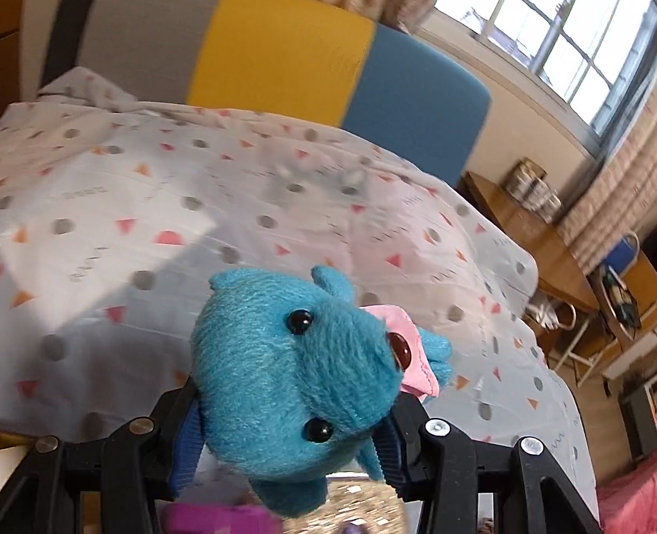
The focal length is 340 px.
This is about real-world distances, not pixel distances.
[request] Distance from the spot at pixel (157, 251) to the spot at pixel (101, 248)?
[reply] 7.6 centimetres
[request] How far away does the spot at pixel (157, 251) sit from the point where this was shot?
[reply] 39.6 centimetres
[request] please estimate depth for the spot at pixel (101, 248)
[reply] 35.2 centimetres
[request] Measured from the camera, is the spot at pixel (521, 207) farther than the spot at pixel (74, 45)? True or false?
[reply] true
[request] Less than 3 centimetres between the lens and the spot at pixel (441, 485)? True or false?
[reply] false
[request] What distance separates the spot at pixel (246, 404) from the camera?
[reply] 8.6 centimetres
